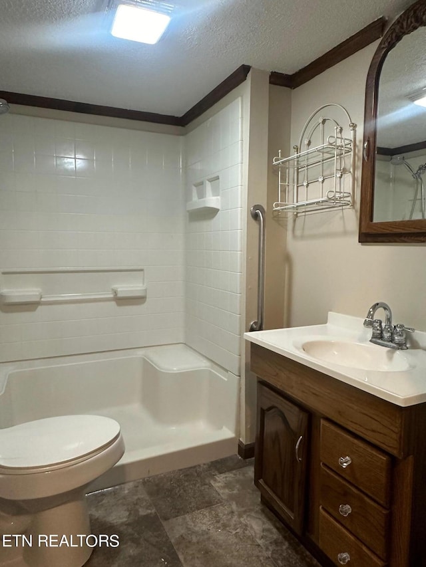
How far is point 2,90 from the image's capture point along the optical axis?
2.32 meters

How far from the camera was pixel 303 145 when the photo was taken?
2.06 metres

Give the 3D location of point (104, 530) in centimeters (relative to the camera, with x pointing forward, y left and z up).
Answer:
(162, 47, -106)

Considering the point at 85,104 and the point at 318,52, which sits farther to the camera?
the point at 85,104

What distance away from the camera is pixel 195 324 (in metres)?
2.78

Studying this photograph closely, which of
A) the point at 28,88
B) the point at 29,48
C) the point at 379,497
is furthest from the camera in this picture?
the point at 28,88

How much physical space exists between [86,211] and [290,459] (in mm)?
2057

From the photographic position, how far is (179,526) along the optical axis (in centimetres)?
165

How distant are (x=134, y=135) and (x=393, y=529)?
2654 mm

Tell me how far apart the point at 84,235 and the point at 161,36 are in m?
1.42

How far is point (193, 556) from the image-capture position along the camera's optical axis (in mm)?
1490

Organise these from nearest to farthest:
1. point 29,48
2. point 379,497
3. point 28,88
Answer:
point 379,497
point 29,48
point 28,88

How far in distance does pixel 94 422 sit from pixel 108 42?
1.70m

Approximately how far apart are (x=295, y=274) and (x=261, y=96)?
0.98 meters

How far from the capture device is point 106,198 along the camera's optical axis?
2703mm

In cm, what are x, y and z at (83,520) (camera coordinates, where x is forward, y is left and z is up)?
(147, 50, -92)

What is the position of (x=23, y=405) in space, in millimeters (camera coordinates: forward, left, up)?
(2434, 1218, -788)

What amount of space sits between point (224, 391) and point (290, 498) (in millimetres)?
853

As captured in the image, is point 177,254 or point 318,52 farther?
point 177,254

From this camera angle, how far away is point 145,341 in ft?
9.50

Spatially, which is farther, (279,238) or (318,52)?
(279,238)

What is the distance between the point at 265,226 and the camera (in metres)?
2.09

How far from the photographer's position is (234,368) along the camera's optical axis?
221 cm
